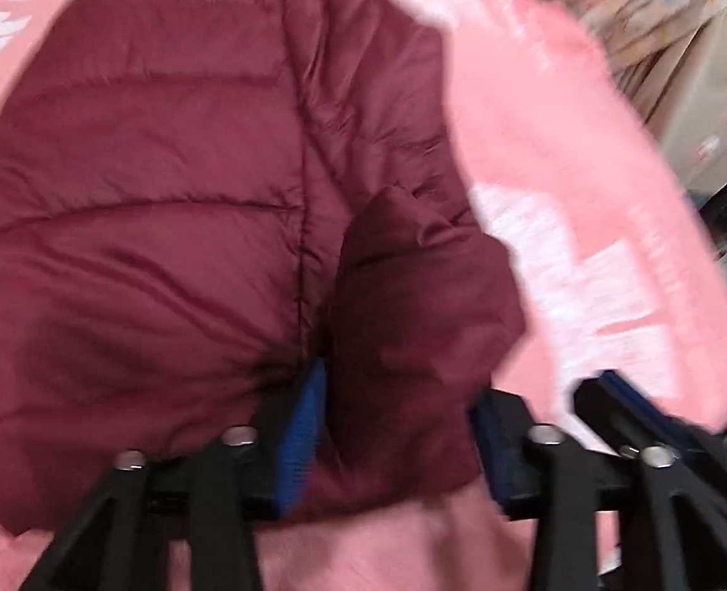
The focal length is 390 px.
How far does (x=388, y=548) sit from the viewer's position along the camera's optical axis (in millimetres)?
172

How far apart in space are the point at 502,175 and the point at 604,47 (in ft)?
2.654

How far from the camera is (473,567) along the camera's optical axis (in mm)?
178

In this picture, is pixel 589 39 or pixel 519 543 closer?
pixel 519 543

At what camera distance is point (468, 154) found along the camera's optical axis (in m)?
0.324

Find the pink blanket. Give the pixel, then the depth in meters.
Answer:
(549, 106), 0.446 meters

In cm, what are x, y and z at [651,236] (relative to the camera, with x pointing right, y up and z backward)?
(38.1, 7.0, -40.0)

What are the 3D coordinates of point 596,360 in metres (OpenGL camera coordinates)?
(0.192, -0.058, -0.275)

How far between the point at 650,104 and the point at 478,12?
62.2 cm

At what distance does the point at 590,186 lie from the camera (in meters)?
0.385

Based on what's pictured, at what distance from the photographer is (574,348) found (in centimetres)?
27.3

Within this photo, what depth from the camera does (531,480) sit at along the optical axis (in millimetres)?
63

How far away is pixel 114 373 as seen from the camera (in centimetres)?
12.4

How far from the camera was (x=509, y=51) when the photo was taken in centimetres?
49.1

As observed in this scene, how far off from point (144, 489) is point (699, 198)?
1.531 m

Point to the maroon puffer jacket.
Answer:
[155,206]

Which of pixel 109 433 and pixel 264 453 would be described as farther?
pixel 109 433

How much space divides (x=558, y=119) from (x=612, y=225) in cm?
17.9

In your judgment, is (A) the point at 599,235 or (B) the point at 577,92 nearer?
(A) the point at 599,235
